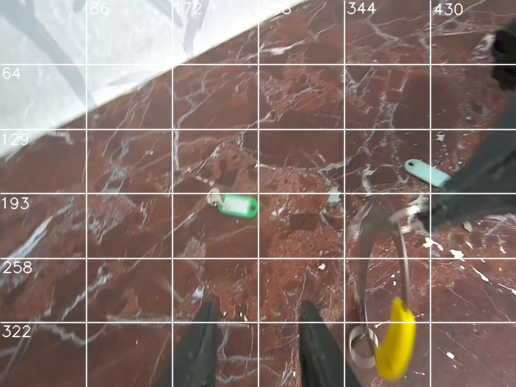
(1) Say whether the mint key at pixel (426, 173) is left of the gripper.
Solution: No
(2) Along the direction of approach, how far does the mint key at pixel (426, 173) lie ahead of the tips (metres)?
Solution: About 0.212 m
